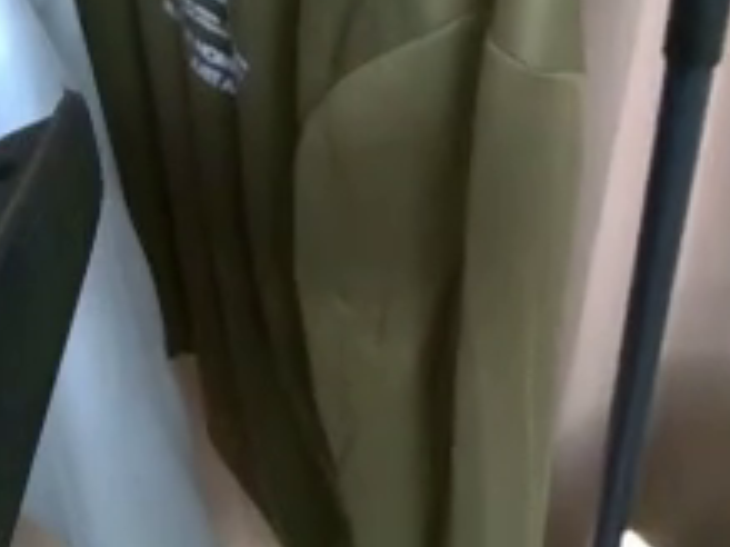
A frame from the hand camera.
point [648, 98] distance to camera: 738 mm
farther target (point [441, 495], point [481, 248]): Point [441, 495]
point [621, 251] range from camera: 835 mm
